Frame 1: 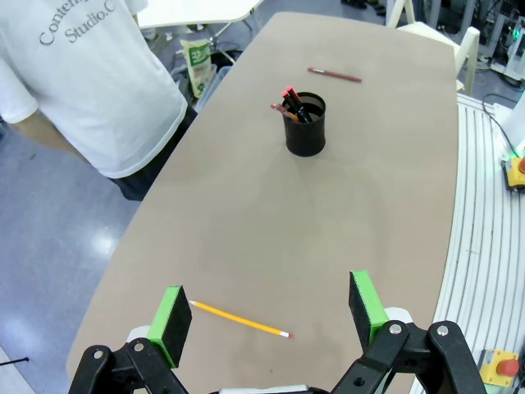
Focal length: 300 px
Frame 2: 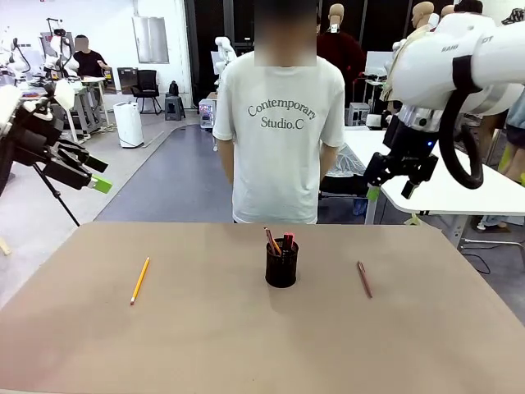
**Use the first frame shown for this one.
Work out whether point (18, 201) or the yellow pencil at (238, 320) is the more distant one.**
Point (18, 201) is further.

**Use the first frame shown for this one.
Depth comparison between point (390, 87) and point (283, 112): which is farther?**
Point (390, 87) is the more distant one.

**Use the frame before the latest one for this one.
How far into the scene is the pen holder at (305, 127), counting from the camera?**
Roughly 20.3 inches.

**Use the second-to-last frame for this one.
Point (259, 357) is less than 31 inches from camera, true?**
Yep

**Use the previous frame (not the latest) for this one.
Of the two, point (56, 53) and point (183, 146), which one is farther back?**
point (183, 146)

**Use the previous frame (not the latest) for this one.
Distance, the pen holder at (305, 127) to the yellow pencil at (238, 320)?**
About 13.7 inches, straight-line.

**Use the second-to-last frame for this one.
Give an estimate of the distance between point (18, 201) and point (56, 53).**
I'd say 96.3 inches.

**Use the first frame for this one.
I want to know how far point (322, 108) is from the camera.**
Looks like 20.8 inches.

